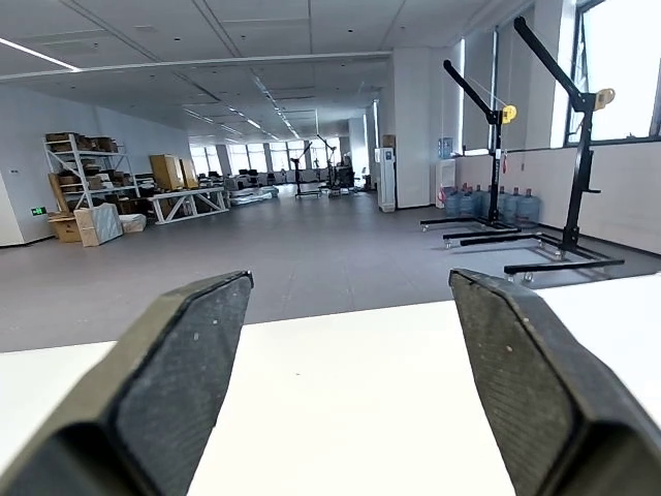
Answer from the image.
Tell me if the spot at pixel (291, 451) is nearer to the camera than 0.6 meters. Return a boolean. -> True
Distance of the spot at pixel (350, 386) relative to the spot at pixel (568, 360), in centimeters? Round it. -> A string stretched from the spot at pixel (568, 360) to the spot at pixel (350, 386) would measure 28 centimeters.
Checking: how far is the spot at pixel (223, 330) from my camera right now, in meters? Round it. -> The camera is separated from the spot at pixel (223, 330) by 0.08 meters.
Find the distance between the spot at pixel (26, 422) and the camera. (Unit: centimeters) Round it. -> The spot at pixel (26, 422) has a depth from the camera of 30 centimeters.
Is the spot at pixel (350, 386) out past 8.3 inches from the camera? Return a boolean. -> True
